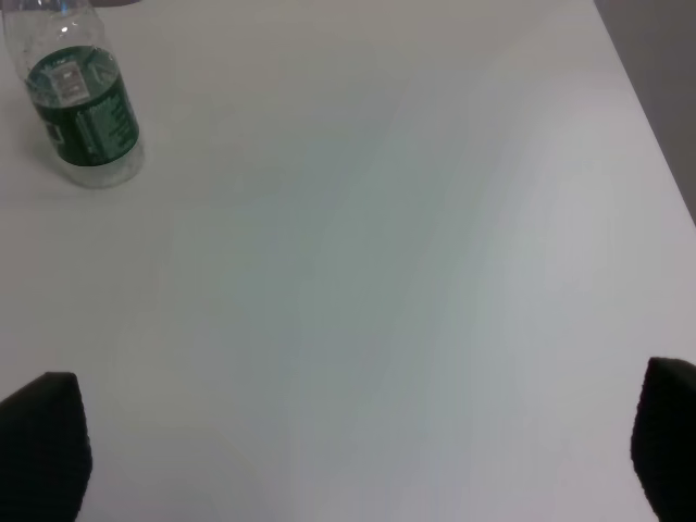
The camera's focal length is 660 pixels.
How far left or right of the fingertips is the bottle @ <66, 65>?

0.149 metres left, roughly.

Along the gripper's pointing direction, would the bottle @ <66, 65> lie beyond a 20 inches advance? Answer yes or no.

No.

